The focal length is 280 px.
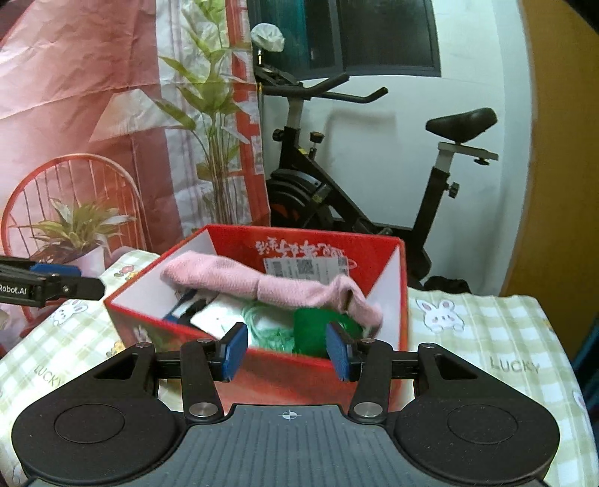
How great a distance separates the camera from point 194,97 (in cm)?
71.6

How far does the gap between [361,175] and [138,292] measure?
113.3cm

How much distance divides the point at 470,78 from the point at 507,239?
0.653 metres

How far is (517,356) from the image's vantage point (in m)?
0.281

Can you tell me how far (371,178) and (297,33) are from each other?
965 mm

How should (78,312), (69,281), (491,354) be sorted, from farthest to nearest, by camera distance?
(78,312) → (491,354) → (69,281)

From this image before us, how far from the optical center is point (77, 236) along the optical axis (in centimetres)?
55.1

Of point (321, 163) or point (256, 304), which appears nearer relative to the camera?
point (256, 304)

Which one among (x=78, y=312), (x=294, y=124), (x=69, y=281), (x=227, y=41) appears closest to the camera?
(x=69, y=281)

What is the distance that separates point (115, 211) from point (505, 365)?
34.29 inches

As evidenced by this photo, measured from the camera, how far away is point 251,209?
1034 mm

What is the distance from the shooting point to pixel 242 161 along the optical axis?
945 millimetres

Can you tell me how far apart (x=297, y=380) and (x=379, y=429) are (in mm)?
158

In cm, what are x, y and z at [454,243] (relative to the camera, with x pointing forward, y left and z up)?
(108.3, -74.7, 8.4)

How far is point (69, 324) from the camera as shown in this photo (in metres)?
0.418

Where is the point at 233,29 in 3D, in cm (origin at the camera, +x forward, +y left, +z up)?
(71.1, 18.5, 80.9)

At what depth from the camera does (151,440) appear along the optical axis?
0.141ft

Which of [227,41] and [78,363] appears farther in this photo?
[227,41]

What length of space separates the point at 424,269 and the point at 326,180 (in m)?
0.509

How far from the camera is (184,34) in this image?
595 mm

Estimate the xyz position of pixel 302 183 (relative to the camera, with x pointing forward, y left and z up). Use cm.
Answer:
(107.5, -6.5, 31.1)

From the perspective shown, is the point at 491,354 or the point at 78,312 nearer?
the point at 491,354

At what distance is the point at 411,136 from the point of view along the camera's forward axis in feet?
3.302
